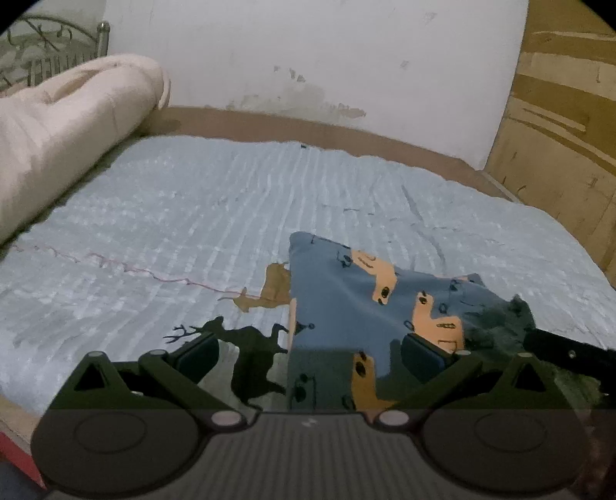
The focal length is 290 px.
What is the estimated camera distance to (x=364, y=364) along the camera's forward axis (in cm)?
16.1

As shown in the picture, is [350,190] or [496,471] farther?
[350,190]

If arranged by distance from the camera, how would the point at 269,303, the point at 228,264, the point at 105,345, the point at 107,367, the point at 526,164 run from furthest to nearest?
the point at 526,164 → the point at 228,264 → the point at 269,303 → the point at 105,345 → the point at 107,367

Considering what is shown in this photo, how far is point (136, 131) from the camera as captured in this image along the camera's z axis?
646 millimetres

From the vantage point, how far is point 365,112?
50.38 inches

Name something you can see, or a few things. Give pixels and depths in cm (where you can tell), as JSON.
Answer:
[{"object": "dark green waistband", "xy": [496, 323]}, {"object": "rolled cream duvet", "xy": [65, 134]}, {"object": "pale blue bedspread", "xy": [192, 215], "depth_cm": 32.3}, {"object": "folded blue pants", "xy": [346, 307], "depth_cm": 19.0}, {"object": "wooden panel", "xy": [558, 115]}]

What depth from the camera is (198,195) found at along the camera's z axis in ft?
1.213

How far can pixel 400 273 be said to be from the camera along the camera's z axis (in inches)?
9.50

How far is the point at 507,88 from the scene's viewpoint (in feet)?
3.487

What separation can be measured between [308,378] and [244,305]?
92mm

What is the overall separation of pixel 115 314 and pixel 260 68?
56.36 inches

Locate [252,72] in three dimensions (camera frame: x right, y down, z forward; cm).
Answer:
(-30.3, -98.3, 117.7)

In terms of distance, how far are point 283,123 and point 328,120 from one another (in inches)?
13.03

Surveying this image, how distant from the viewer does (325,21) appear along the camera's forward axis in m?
0.994

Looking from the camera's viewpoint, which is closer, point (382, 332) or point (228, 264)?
point (382, 332)

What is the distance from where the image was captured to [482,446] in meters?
0.042

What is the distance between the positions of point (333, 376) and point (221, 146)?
0.548 meters

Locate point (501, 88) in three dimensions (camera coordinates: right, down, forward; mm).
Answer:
(1042, -978, 1071)
